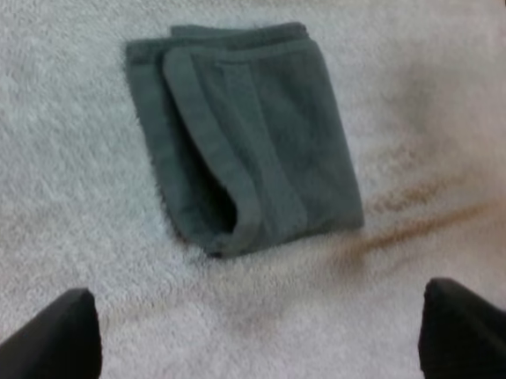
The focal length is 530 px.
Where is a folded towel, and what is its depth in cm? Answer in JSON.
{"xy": [243, 141], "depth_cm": 33.0}
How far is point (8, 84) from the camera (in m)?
0.281
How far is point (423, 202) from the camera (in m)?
0.490
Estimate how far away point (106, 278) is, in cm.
29.6
